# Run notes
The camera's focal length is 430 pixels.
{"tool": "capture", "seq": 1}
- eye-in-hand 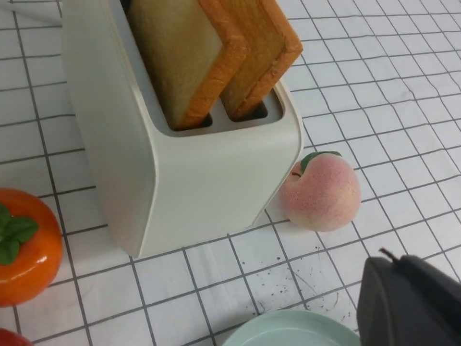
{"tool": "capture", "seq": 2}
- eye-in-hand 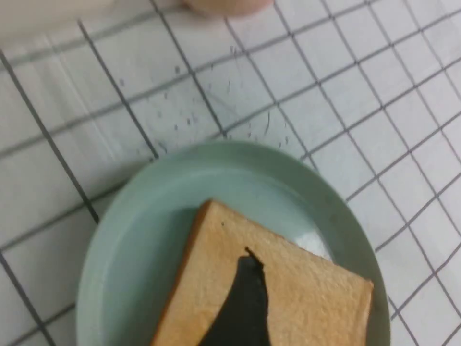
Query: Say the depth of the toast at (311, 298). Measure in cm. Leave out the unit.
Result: 22.7
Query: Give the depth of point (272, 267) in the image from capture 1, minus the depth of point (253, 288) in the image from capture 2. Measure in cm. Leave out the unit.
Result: 33.2
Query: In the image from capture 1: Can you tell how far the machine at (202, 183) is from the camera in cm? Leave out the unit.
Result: 29.1
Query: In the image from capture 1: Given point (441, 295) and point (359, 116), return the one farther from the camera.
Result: point (359, 116)
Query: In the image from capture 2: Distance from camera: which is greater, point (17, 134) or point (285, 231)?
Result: point (285, 231)
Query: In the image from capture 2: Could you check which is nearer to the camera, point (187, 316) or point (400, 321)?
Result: point (187, 316)
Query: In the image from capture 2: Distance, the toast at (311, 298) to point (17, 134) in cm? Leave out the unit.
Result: 17.5
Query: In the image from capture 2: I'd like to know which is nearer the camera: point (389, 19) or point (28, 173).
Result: point (28, 173)
